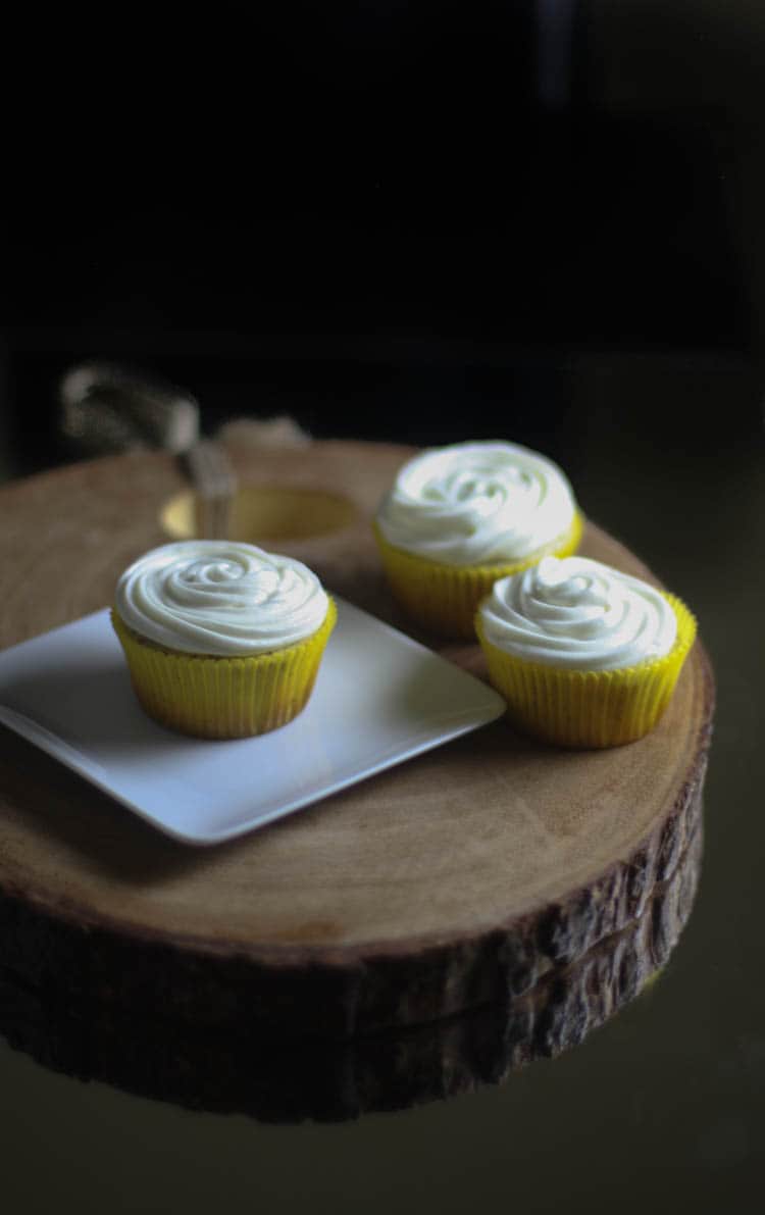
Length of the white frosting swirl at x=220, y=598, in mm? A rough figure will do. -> 67 mm
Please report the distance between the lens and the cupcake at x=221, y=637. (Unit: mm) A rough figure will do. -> 730 mm
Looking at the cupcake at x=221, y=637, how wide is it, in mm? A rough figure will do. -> 68 mm
